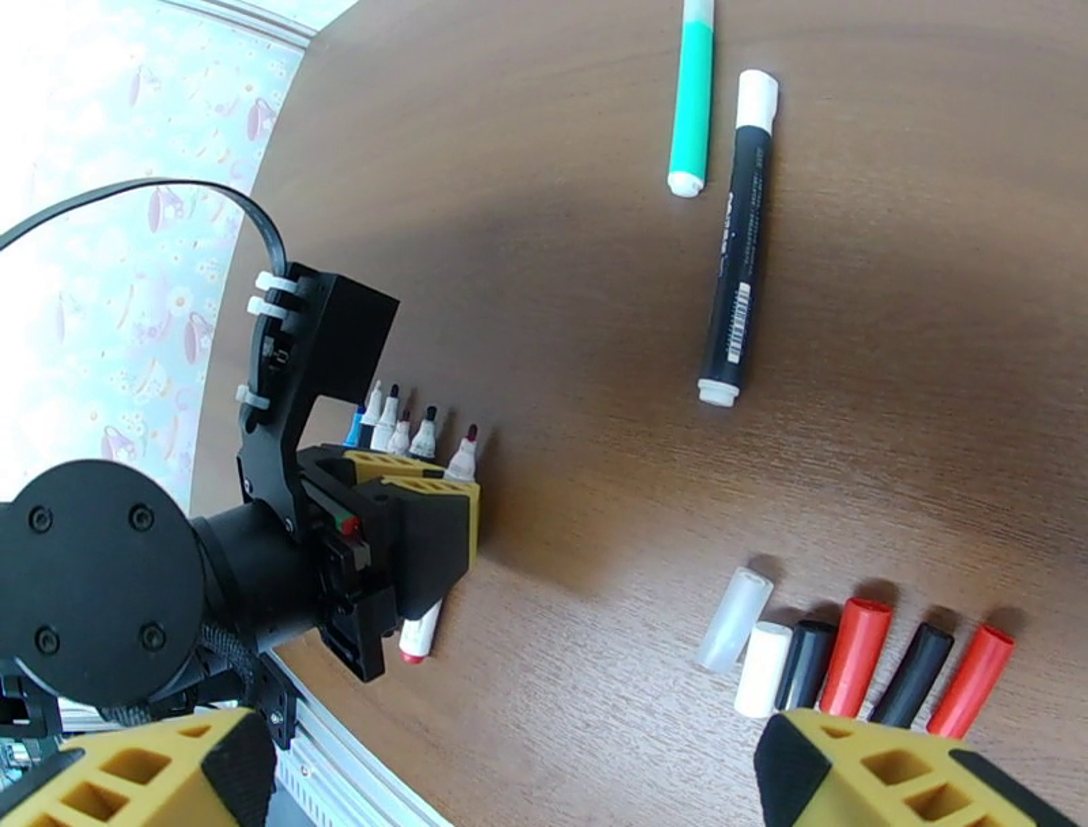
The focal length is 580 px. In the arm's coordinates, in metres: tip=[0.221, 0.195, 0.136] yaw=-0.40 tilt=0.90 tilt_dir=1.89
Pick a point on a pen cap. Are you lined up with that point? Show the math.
Pen cap: at (745, 596)
Going straight down, the gripper lands at: (754, 640)
Error right in the picture ≈ -0.004 m
Error up in the picture ≈ 0.015 m
Picture right, in the arm's axes = (cos(yaw), sin(yaw)) = (cos(-0.40), sin(-0.40)) = (0.921, -0.389)
Picture up, in the arm's axes = (-sin(yaw), cos(yaw)) = (0.389, 0.921)
Move = error right × picture right + error up × picture up = -0.004 × (0.921, -0.389) + 0.015 × (0.389, 0.921) = (0.002, 0.015) m
Target = tip + move = (0.221, 0.195) + (0.002, 0.015) = (0.223, 0.210) m
Length of the move = √(0.002² + 0.015²) = 0.015 m
Lined up (within 0.02 m)? 0.015 < 0.02, so yes
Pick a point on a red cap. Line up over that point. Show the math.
Red cap: at (867, 618)
Going straight down, the gripper lands at: (754, 640)
Error right in the picture ≈ 0.040 m
Error up in the picture ≈ 0.007 m
Picture right, in the arm's axes = (cos(yaw), sin(yaw)) = (cos(-0.40), sin(-0.40)) = (0.921, -0.389)
Picture up, in the arm's axes = (-sin(yaw), cos(yaw)) = (0.389, 0.921)
Move = error right × picture right + error up × picture up = 0.040 × (0.921, -0.389) + 0.007 × (0.389, 0.921) = (0.040, -0.009) m
Target = tip + move = (0.221, 0.195) + (0.040, -0.009) = (0.261, 0.186) m
Length of the move = √(0.040² + (-0.009)²) = 0.041 m
Lined up before moving (within 0.02 m)? 0.041 ≥ 0.02, so no
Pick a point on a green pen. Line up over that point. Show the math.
Green pen: at (697, 41)
Going straight down, the gripper lands at: (754, 640)
Error right in the picture ≈ 0.014 m (as if seen from straight overhead; perspective puts the point's pixel left of the landing spot)
Error up in the picture ≈ 0.252 m
Picture right, in the arm's axes = (cos(yaw), sin(yaw)) = (cos(-0.40), sin(-0.40)) = (0.921, -0.389)
Picture up, in the arm's axes = (-sin(yaw), cos(yaw)) = (0.389, 0.921)
Move = error right × picture right + error up × picture up = 0.014 × (0.921, -0.389) + 0.252 × (0.389, 0.921) = (0.111, 0.227) m
Target = tip + move = (0.221, 0.195) + (0.111, 0.227) = (0.332, 0.422) m
Length of the move = √(0.111² + 0.227²) = 0.253 m
Lined up before moving (within 0.02 m)? 0.253 ≥ 0.02, so no
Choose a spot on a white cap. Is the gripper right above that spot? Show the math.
White cap: at (756, 90)
Going straight down, the gripper lands at: (754, 640)
Error right in the picture ≈ 0.033 m
Error up in the picture ≈ 0.208 m
Picture right, in the arm's axes = (cos(yaw), sin(yaw)) = (cos(-0.40), sin(-0.40)) = (0.921, -0.389)
Picture up, in the arm's axes = (-sin(yaw), cos(yaw)) = (0.389, 0.921)
Move = error right × picture right + error up × picture up = 0.033 × (0.921, -0.389) + 0.208 × (0.389, 0.921) = (0.111, 0.179) m
Target = tip + move = (0.221, 0.195) + (0.111, 0.179) = (0.332, 0.374) m
Length of the move = √(0.111² + 0.179²) = 0.211 m
Lined up (within 0.02 m)? 0.211 ≥ 0.02, so no
